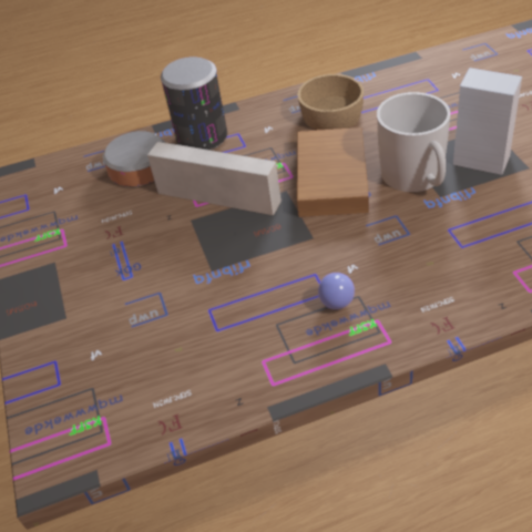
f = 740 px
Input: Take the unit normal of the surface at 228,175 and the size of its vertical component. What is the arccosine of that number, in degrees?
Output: 90
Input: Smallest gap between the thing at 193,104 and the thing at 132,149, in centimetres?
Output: 2
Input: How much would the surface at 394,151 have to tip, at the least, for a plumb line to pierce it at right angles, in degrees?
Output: 88
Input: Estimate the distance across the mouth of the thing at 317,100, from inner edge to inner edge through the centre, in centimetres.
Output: 9
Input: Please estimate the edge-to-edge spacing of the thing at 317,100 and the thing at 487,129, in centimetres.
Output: 15
